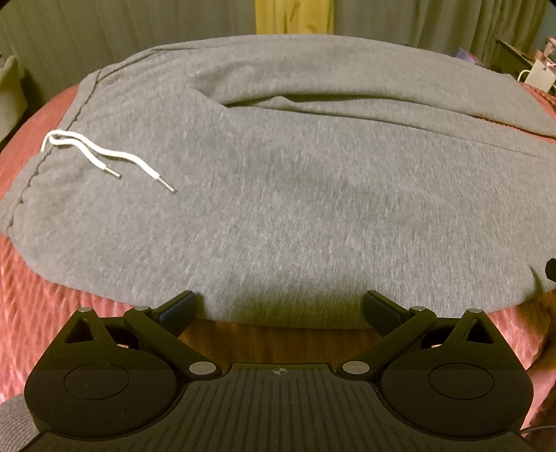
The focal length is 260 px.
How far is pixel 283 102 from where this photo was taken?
0.252m

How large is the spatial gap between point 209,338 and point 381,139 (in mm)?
221

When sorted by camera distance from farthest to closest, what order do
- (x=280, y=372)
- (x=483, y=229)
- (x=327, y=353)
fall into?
(x=483, y=229) → (x=327, y=353) → (x=280, y=372)

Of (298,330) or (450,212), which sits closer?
(298,330)

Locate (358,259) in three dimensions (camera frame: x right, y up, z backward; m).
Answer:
(0.052, -0.019, -0.174)

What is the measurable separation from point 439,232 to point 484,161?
13.0 centimetres

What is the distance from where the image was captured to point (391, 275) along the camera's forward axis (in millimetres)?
168

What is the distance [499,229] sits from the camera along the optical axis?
0.604ft

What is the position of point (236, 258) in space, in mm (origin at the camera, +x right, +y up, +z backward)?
(-31, -18, -175)

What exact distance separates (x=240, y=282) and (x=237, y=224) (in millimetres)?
44

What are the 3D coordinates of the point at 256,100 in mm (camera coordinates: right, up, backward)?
(-28, 144, -261)

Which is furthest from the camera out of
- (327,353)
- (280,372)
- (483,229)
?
(483,229)

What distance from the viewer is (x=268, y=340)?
0.153m

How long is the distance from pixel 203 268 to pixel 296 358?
0.085 meters

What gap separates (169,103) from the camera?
253mm

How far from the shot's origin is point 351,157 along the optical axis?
8.57 inches

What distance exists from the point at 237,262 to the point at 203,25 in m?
1.093

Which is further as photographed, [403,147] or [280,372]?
[403,147]

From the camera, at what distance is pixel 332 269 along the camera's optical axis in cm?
17.0

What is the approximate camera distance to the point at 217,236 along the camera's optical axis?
183mm

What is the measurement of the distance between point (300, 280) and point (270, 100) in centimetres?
19.6

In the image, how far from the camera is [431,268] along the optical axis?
0.556 feet

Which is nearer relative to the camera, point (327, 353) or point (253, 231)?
point (327, 353)
